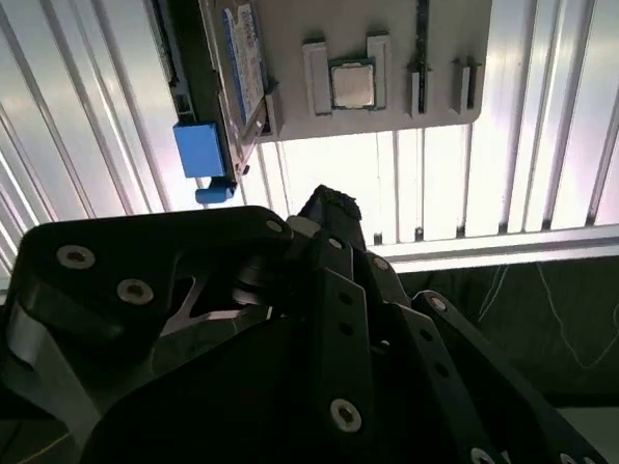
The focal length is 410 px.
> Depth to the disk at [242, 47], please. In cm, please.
24.0
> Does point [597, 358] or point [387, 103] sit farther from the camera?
point [597, 358]
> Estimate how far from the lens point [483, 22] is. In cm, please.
30.1
